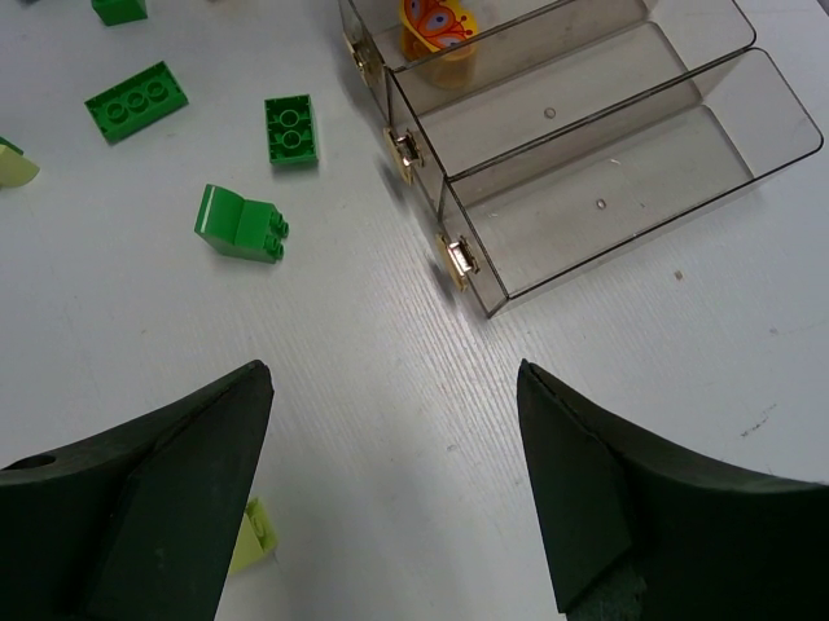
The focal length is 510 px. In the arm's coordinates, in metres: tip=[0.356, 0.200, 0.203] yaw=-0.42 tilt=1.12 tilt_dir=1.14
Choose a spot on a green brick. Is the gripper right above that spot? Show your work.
Green brick: pixel (145, 97)
Spot straight below the gripper: (395, 409)
Offset right in the image ≈ -0.186 m
Offset up in the image ≈ 0.219 m
Image right, in the arm's axes = (cos(yaw), sin(yaw)) = (cos(-0.42), sin(-0.42)) = (0.913, -0.408)
Image up, in the arm's axes = (-sin(yaw), cos(yaw)) = (0.408, 0.913)
Move = offset right × image right + offset up × image up = -0.186 × (0.913, -0.408) + 0.219 × (0.408, 0.913) = (-0.080, 0.276) m
New position = tip + move = (0.356, 0.200) + (-0.080, 0.276) = (0.276, 0.476) m
Distance to move = √((-0.080)² + 0.276²) = 0.287 m
Lined up (within 0.02 m)? 0.287 ≥ 0.02, so no
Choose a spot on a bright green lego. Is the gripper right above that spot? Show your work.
Bright green lego: pixel (289, 115)
Spot straight below the gripper: (395, 409)
Offset right in the image ≈ -0.078 m
Offset up in the image ≈ 0.199 m
Image right, in the arm's axes = (cos(yaw), sin(yaw)) = (cos(-0.42), sin(-0.42)) = (0.913, -0.408)
Image up, in the arm's axes = (-sin(yaw), cos(yaw)) = (0.408, 0.913)
Move = offset right × image right + offset up × image up = -0.078 × (0.913, -0.408) + 0.199 × (0.408, 0.913) = (0.010, 0.214) m
New position = tip + move = (0.356, 0.200) + (0.010, 0.214) = (0.366, 0.414) m
Distance to move = √(0.010² + 0.214²) = 0.214 m
Lined up (within 0.02 m)? 0.214 ≥ 0.02, so no
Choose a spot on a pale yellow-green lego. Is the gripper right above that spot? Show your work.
Pale yellow-green lego: pixel (18, 171)
Spot straight below the gripper: (395, 409)
Offset right in the image ≈ -0.264 m
Offset up in the image ≈ 0.158 m
Image right, in the arm's axes = (cos(yaw), sin(yaw)) = (cos(-0.42), sin(-0.42)) = (0.913, -0.408)
Image up, in the arm's axes = (-sin(yaw), cos(yaw)) = (0.408, 0.913)
Move = offset right × image right + offset up × image up = -0.264 × (0.913, -0.408) + 0.158 × (0.408, 0.913) = (-0.177, 0.252) m
New position = tip + move = (0.356, 0.200) + (-0.177, 0.252) = (0.179, 0.452) m
Distance to move = √((-0.177)² + 0.252²) = 0.308 m
Lined up (within 0.02 m)? 0.308 ≥ 0.02, so no
